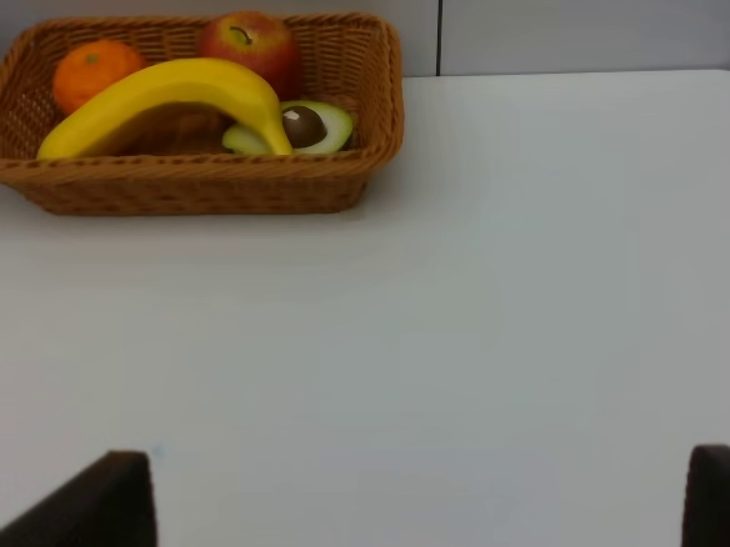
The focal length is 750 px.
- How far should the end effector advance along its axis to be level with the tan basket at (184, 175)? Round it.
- 0.34 m
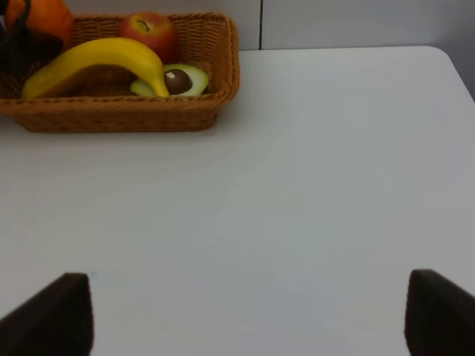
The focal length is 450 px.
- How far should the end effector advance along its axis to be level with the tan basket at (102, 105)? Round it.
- 0.34 m
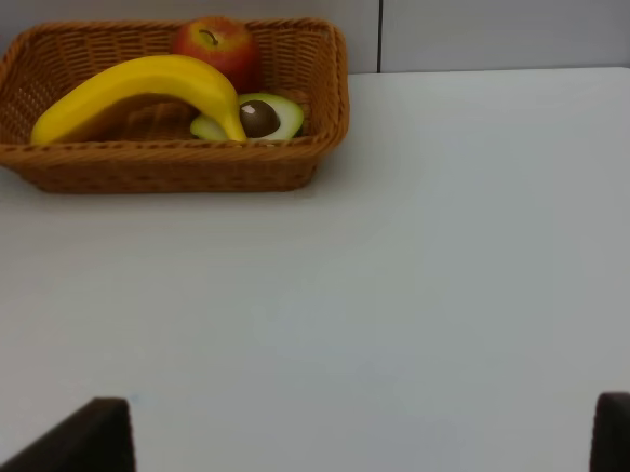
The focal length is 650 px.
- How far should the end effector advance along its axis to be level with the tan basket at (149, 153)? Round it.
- 0.34 m
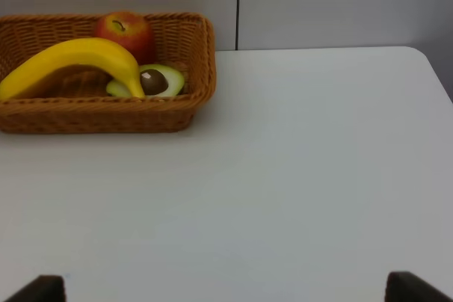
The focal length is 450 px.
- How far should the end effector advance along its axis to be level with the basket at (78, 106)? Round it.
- 0.34 m
